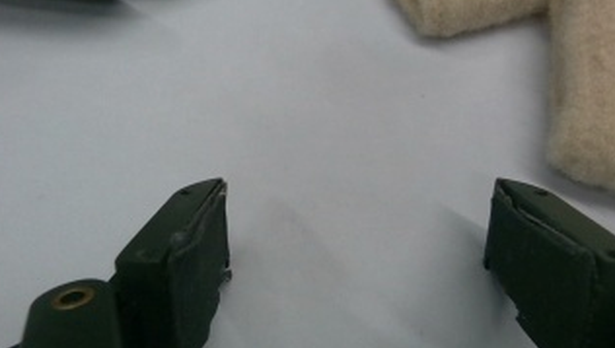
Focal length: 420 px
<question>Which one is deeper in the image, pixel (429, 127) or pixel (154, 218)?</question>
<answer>pixel (429, 127)</answer>
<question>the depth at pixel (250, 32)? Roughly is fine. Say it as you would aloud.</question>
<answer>fifteen centimetres</answer>
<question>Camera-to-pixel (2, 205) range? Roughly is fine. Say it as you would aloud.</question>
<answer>twelve centimetres</answer>
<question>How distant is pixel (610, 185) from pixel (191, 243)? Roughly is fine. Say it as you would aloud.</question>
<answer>eleven centimetres</answer>
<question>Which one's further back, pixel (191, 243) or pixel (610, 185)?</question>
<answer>pixel (610, 185)</answer>
